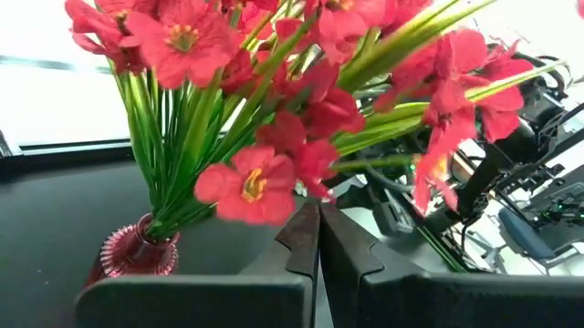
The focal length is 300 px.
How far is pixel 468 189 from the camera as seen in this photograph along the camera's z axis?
0.646 metres

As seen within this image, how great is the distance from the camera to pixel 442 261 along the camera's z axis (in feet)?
2.316

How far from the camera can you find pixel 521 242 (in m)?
2.655

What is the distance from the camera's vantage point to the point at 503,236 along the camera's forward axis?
9.481 feet

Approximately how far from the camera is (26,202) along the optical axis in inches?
11.32

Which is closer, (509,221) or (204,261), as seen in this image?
(204,261)

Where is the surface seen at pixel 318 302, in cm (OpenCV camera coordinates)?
(3.4, 19.1, 41.4)

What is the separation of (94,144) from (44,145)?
50 millimetres

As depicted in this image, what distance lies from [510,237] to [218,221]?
129.27 inches

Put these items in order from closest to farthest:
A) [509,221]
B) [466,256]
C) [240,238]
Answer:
[240,238] < [466,256] < [509,221]

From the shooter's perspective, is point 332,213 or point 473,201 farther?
point 473,201

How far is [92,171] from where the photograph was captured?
1.136ft

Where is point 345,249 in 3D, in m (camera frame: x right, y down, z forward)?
(0.012, 0.020, 0.070)

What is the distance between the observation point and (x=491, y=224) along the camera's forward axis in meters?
3.328

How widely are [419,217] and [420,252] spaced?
137mm

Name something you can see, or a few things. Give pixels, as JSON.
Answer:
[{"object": "red flowers", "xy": [247, 101]}]

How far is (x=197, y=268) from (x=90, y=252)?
0.110 m

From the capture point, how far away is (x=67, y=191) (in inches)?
12.42
